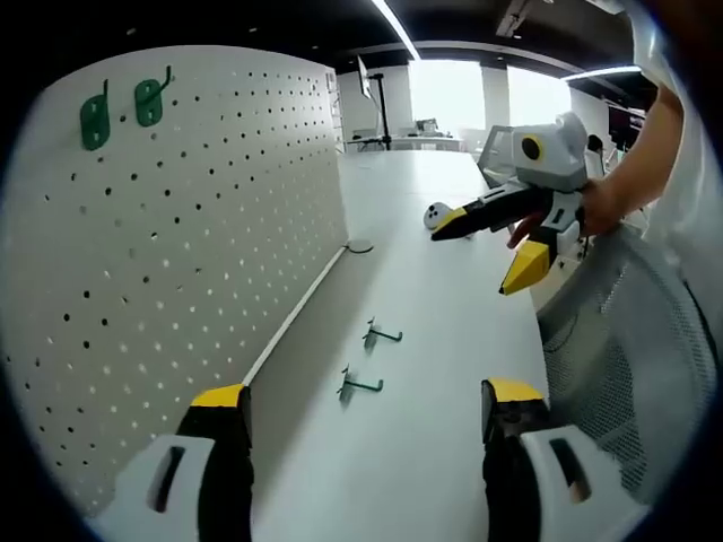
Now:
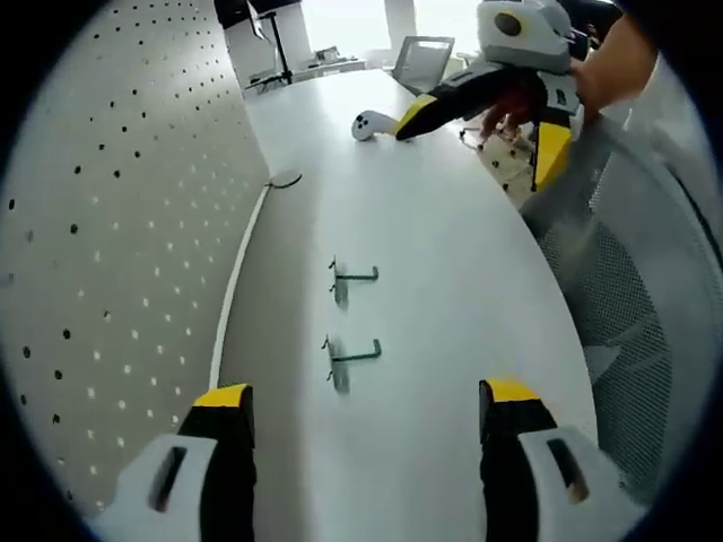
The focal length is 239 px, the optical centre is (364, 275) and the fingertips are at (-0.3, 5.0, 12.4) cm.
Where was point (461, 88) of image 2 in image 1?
[489, 205]
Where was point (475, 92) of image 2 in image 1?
[501, 209]
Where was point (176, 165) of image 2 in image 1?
[264, 204]
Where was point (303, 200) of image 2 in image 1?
[368, 265]
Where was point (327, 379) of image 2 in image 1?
[336, 392]
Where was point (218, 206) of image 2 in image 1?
[288, 246]
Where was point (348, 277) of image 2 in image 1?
[379, 333]
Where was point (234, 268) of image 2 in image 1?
[294, 309]
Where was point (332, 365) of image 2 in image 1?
[343, 385]
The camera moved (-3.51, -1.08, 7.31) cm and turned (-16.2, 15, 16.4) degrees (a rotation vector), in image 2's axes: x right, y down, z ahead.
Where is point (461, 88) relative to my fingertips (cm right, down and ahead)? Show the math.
In image 1: (489, 205)
Lens distortion: too large to triangulate
Depth ≈ 13.5 cm
Right of the camera ≈ 7.7 cm
Down from the camera ≈ -14.9 cm
Offset = (right, down, depth) - fingertips = (7.7, -14.9, 13.5) - (-0.3, 5.0, 12.4) = (8.0, -19.9, 1.1) cm
Between the fingers? no
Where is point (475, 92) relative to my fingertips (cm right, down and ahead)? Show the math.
In image 1: (501, 209)
Lens distortion: too large to triangulate
Depth ≈ 13.5 cm
Right of the camera ≈ 8.9 cm
Down from the camera ≈ -14.9 cm
Offset = (right, down, depth) - fingertips = (8.9, -14.9, 13.5) - (-0.3, 5.0, 12.4) = (9.2, -19.9, 1.1) cm
Between the fingers? no
